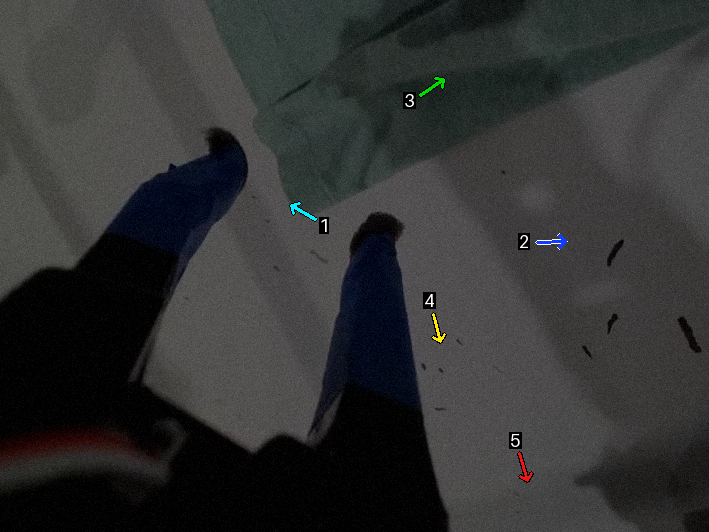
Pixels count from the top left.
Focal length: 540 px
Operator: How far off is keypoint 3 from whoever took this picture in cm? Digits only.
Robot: 20.2
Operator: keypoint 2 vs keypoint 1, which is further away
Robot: keypoint 1
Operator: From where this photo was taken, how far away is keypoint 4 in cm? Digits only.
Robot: 26.0
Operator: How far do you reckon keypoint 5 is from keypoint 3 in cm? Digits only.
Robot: 20.1
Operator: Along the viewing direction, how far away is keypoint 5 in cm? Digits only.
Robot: 27.8
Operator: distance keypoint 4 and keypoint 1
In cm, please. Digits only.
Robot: 9.7
